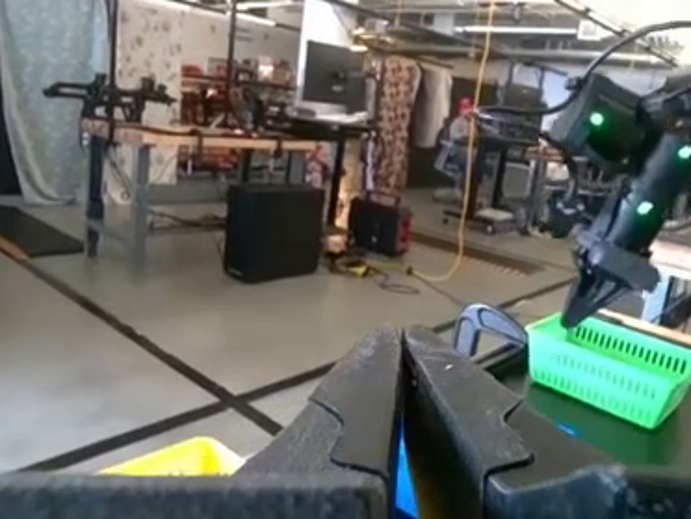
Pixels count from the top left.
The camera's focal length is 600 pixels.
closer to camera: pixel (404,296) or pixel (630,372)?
pixel (630,372)

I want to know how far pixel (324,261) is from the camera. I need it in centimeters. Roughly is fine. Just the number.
439

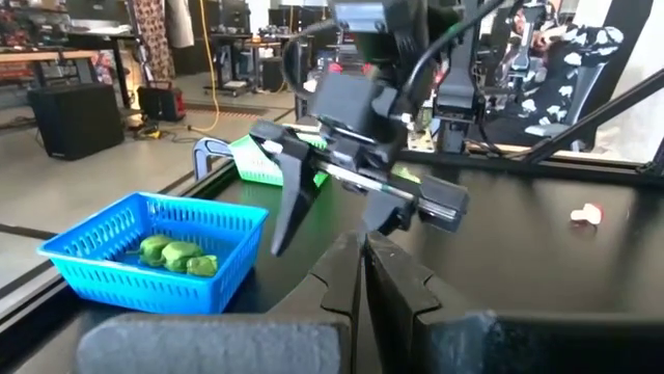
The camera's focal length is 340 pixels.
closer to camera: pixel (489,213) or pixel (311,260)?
pixel (311,260)

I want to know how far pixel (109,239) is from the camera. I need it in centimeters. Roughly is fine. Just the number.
32

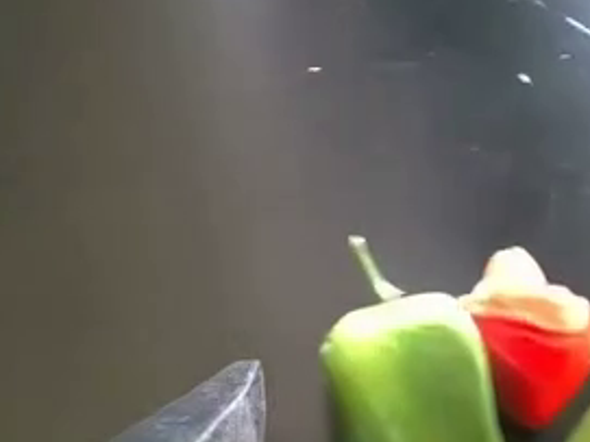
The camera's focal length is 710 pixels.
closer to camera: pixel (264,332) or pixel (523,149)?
pixel (264,332)

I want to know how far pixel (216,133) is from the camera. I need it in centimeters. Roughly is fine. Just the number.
17

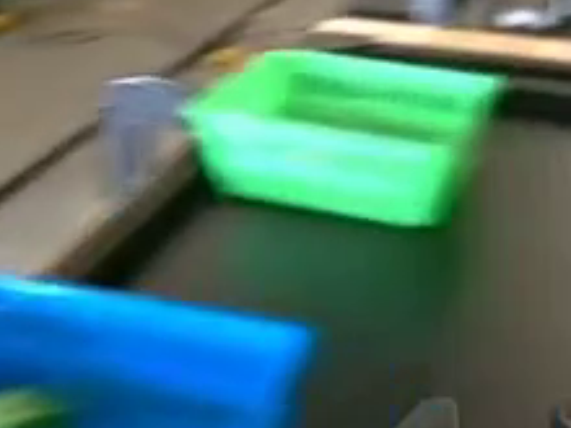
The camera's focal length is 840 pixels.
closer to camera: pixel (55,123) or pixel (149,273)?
pixel (149,273)

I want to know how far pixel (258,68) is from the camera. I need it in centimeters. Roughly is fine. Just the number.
55

